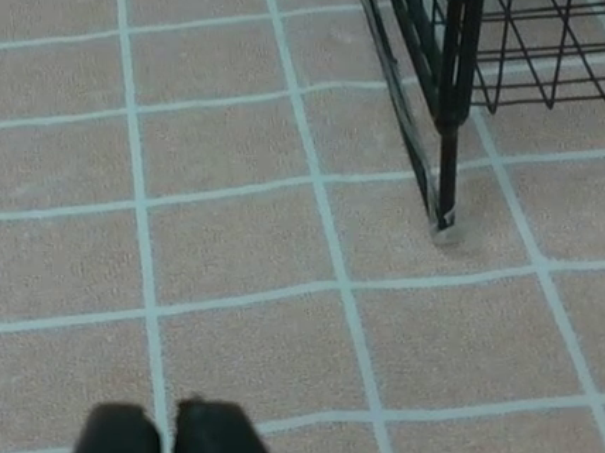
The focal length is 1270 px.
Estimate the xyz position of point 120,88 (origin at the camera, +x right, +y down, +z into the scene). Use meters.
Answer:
(-0.054, -0.041, 0.375)

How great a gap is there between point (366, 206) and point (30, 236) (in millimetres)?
89

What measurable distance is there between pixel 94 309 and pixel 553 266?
114mm

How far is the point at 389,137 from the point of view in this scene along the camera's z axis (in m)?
0.36

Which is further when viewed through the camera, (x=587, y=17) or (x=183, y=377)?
(x=587, y=17)

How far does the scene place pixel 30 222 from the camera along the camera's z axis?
13.15 inches

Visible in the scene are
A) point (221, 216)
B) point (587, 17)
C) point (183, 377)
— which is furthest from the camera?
point (587, 17)

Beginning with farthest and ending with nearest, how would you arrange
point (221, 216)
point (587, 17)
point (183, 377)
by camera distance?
point (587, 17) > point (221, 216) > point (183, 377)

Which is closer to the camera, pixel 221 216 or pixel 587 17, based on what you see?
pixel 221 216

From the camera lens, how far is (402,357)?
1.002 feet

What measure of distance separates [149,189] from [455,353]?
0.309ft

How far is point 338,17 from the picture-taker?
40.2 cm

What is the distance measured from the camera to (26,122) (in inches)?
14.31

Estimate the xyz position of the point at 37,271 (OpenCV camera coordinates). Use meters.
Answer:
(-0.067, 0.012, 0.321)

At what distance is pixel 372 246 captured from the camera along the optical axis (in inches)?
13.02

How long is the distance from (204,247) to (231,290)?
1.6 cm

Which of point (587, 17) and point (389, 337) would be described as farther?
point (587, 17)

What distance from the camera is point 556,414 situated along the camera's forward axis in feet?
0.97

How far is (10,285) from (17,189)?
0.04 metres

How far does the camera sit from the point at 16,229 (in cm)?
33.2

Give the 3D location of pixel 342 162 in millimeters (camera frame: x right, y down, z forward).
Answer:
(11, -18, 354)

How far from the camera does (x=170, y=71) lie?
0.38 metres

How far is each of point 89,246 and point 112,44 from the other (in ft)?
0.29
